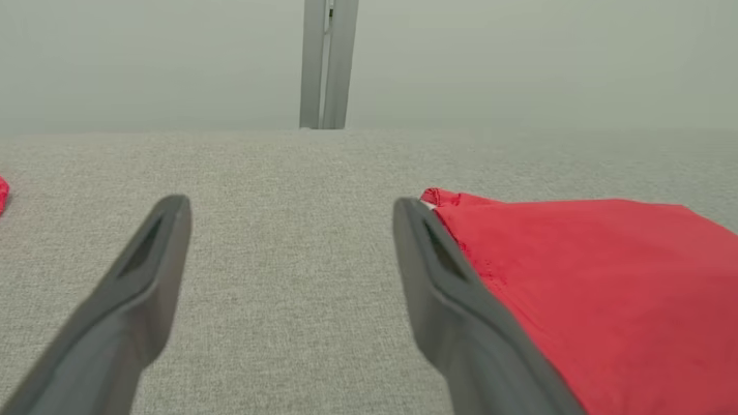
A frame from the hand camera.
Comparing the point at (130, 266) with the point at (407, 174), the nearer to the camera is the point at (130, 266).
The camera sees the point at (115, 142) at a depth of 17.5 inches.
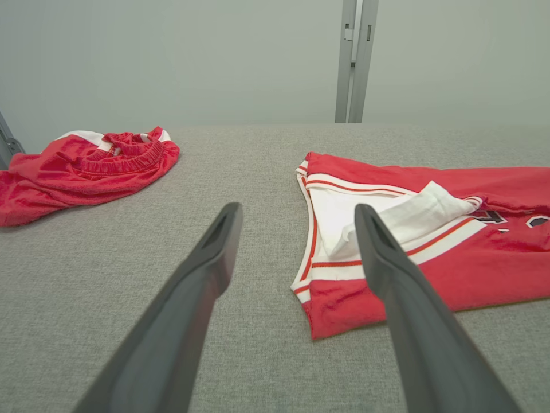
Comparing the point at (168, 217) with the point at (528, 386), the nearer to the camera is the point at (528, 386).
The camera sees the point at (326, 79) at a depth of 29.2 inches.
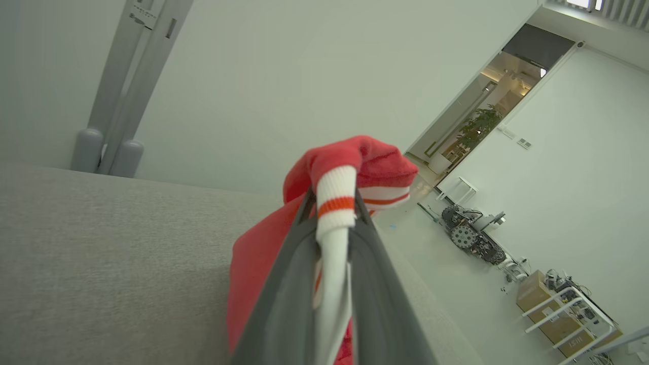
Comparing the point at (109, 216) with the point at (157, 340), the nearer to the camera is the point at (157, 340).
The camera sees the point at (243, 51) at a depth of 20.0 inches.
